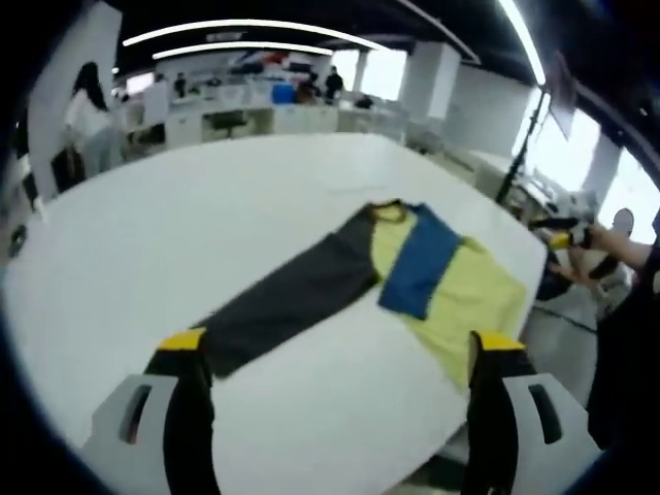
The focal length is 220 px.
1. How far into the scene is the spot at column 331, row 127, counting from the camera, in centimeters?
244.0
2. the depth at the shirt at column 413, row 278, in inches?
14.7
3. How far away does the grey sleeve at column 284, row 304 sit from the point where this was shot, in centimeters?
30.7
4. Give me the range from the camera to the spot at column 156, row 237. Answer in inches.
13.6
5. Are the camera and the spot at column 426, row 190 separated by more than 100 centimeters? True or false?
False.
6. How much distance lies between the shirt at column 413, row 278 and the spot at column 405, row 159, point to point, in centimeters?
80.4
